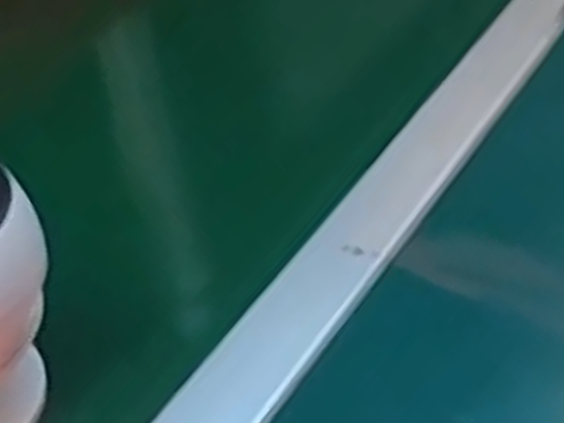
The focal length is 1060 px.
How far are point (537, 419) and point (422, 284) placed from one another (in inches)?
3.31

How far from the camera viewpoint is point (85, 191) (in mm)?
1109

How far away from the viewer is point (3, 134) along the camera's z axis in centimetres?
99.1

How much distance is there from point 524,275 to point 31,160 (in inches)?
26.53

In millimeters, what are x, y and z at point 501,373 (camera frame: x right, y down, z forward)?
(91, 67, 447)

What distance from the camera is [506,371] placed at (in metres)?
0.45

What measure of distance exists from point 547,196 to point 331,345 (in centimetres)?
14.4

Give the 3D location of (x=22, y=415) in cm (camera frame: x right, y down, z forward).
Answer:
(-11.0, 8.6, 45.0)

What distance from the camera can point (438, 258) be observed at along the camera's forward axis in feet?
1.64

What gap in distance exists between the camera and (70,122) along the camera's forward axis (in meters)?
1.07

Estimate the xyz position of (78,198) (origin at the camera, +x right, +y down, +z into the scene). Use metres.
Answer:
(-0.214, -0.015, 1.105)

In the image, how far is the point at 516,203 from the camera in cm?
52.6

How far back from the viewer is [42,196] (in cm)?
108.3

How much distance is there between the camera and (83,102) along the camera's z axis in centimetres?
107.9

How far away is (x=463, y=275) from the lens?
1.611ft
